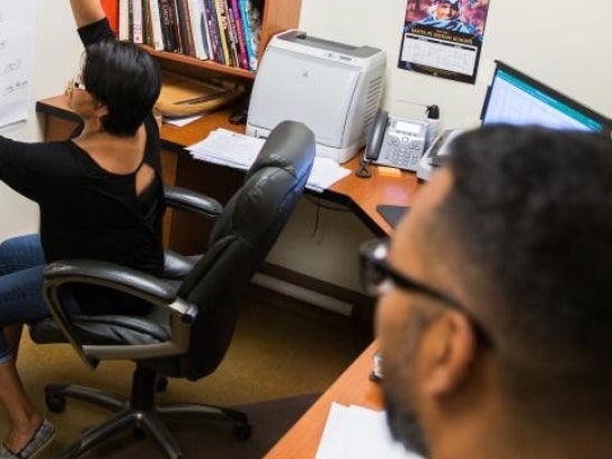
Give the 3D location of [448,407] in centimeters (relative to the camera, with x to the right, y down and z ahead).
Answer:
(12, 16, 95)

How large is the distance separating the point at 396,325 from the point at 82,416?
91.3 inches

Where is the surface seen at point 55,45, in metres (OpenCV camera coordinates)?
(-0.88, -0.65, 3.59)

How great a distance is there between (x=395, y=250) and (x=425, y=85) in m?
2.73

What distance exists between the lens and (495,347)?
903 millimetres

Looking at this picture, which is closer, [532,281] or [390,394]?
[532,281]

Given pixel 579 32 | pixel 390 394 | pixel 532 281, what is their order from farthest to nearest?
1. pixel 579 32
2. pixel 390 394
3. pixel 532 281

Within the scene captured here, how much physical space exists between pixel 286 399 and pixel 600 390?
8.50ft

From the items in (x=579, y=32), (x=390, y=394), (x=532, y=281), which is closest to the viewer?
(x=532, y=281)

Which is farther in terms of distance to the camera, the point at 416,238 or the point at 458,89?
the point at 458,89

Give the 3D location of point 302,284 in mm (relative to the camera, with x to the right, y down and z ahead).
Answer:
(-17, 212, 4091)

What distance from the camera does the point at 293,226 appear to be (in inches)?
159

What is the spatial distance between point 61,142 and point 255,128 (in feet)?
3.79

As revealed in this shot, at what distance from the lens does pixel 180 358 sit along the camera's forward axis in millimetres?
2645

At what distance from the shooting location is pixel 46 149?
249cm

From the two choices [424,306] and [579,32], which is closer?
[424,306]

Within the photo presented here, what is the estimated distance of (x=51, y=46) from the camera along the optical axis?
356 centimetres

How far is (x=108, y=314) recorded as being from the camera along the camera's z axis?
266 centimetres

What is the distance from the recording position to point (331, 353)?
3803 mm

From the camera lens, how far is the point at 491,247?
889mm

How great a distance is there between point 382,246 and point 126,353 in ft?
4.88

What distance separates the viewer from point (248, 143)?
3443 mm

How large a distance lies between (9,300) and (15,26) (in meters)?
1.04
